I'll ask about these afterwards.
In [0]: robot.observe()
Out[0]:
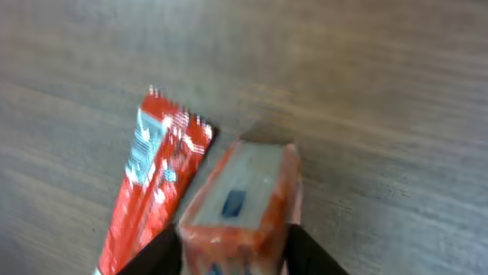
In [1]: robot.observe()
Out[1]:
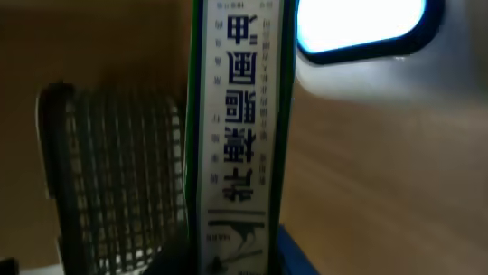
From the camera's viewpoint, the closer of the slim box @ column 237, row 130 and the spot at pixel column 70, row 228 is the slim box @ column 237, row 130.
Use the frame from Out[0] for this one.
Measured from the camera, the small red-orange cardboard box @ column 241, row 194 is 89 millimeters away.
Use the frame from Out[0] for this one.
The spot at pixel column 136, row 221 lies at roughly 150 millimeters from the camera.
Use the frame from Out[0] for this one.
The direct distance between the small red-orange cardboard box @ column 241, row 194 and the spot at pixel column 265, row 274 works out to 23 millimeters.
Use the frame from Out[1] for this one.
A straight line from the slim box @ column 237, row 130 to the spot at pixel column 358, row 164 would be 147 millimeters long.
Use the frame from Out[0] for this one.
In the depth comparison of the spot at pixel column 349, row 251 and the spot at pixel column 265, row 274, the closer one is the spot at pixel column 265, row 274.
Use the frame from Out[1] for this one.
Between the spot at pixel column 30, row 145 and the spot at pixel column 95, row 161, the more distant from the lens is the spot at pixel column 30, row 145.
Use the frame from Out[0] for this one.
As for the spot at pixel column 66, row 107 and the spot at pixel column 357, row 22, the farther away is the spot at pixel column 66, row 107.
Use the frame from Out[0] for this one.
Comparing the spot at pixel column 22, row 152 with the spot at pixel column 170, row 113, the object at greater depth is the spot at pixel column 22, row 152.
